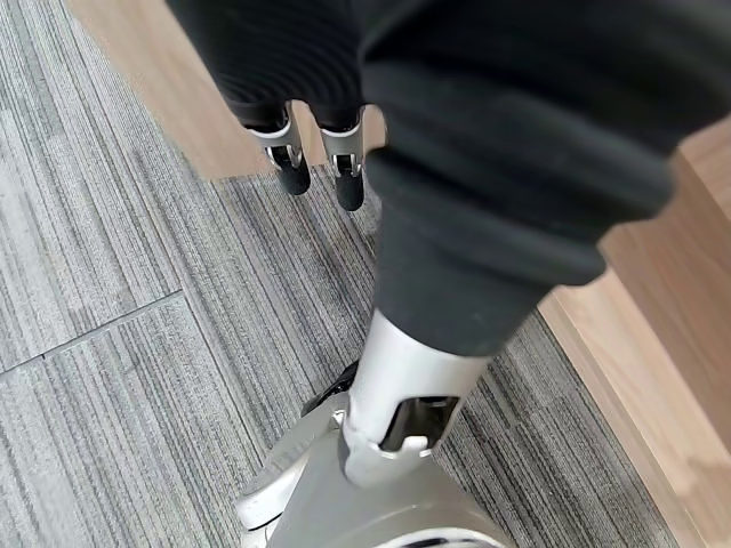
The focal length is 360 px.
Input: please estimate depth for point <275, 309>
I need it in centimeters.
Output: Around 58.0 centimeters.
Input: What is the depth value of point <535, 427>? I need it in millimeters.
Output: Around 559 millimeters.
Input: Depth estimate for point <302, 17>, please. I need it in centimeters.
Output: Around 7.3 centimeters.
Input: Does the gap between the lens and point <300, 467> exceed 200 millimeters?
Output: Yes.
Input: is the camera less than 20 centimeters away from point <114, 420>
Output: No.
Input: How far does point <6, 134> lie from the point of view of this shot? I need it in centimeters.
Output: Around 61.3 centimeters.
